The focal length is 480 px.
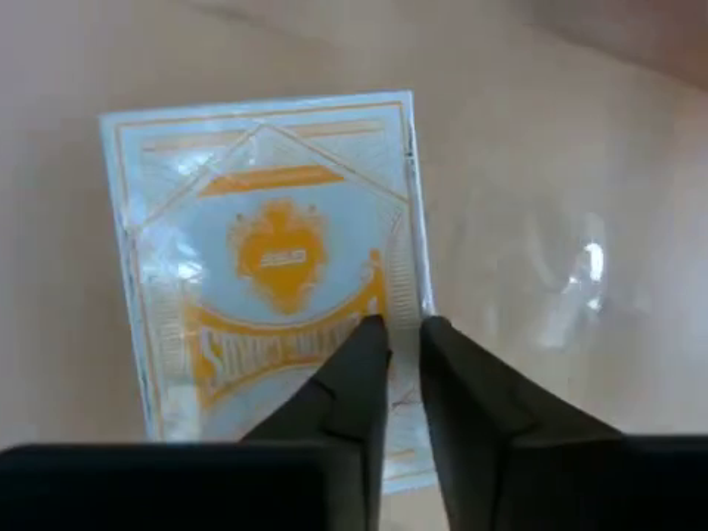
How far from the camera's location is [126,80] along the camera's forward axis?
113mm

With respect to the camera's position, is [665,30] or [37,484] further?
[665,30]

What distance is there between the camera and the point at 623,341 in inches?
5.57

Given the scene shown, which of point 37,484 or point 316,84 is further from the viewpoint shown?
point 316,84

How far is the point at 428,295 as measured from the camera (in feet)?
0.36

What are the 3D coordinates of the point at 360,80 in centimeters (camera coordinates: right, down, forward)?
(0.2, -4.6, 12.0)

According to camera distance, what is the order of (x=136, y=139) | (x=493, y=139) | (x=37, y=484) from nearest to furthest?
(x=37, y=484) → (x=136, y=139) → (x=493, y=139)

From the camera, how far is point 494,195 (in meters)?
0.13

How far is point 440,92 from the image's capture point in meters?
0.12

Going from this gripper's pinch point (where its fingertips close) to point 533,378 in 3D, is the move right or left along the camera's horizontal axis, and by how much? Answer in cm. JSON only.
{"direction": "right", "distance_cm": 4.0}

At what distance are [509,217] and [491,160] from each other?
17mm

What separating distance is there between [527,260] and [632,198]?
36mm

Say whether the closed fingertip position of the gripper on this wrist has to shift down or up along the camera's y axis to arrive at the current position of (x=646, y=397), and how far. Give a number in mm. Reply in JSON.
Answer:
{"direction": "down", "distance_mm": 22}

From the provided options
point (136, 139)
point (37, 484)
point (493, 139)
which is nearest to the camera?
point (37, 484)

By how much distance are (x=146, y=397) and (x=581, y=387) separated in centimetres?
11.9

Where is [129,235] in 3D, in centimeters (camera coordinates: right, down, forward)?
(-4.7, -0.6, 10.0)

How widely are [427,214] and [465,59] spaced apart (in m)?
0.04

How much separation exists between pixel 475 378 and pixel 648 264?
96 millimetres

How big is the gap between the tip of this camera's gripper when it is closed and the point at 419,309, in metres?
0.009

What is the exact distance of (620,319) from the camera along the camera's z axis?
0.14 metres

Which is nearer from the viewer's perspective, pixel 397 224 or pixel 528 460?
pixel 528 460

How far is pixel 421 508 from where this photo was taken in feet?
0.45

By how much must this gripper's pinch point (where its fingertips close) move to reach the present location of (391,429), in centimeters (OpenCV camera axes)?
(-0.4, 1.9, 0.0)

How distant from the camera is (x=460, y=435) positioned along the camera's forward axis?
76mm

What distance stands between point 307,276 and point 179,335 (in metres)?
0.03

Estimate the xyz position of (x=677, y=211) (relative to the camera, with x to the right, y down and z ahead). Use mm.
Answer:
(95, -16, 139)

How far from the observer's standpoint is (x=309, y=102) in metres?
0.10
